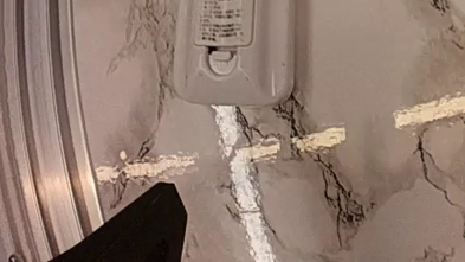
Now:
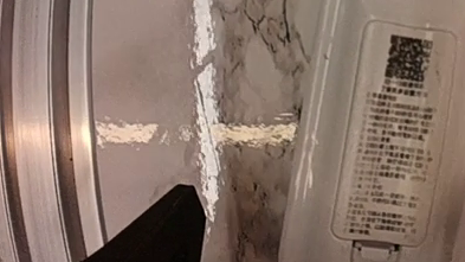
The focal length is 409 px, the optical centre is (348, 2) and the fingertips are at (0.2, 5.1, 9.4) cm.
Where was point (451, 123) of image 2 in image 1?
out of view
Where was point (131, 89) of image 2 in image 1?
[95, 1]
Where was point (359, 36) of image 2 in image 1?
out of view
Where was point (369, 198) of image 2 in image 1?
[212, 15]
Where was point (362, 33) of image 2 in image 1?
out of view
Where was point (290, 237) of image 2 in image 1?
[177, 60]
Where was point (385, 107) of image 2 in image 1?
out of view
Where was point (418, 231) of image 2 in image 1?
[245, 34]
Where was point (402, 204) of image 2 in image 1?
[233, 16]
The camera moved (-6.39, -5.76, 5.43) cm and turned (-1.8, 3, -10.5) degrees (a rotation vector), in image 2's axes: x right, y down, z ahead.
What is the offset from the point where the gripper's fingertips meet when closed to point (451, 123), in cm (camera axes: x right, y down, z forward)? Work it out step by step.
Same point in image 1: out of view, so can't triangulate
Depth by eye ≈ 9.8 cm
Right of the camera ≈ 2.6 cm
Down from the camera ≈ 3.1 cm
Offset = (right, down, depth) - fingertips = (2.6, 3.1, 9.8) - (0.2, 5.1, 9.4) = (2.4, -2.0, 0.4) cm
Between the fingers? maybe
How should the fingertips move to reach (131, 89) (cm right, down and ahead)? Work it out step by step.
Same point in image 1: (95, 1)
Lens distortion: too large to triangulate
Depth by eye ≈ 11.7 cm
Right of the camera ≈ -7.0 cm
Down from the camera ≈ 2.8 cm
Offset = (right, down, depth) - fingertips = (-7.0, 2.8, 11.7) - (0.2, 5.1, 9.4) = (-7.2, -2.3, 2.3) cm
Between the fingers? no
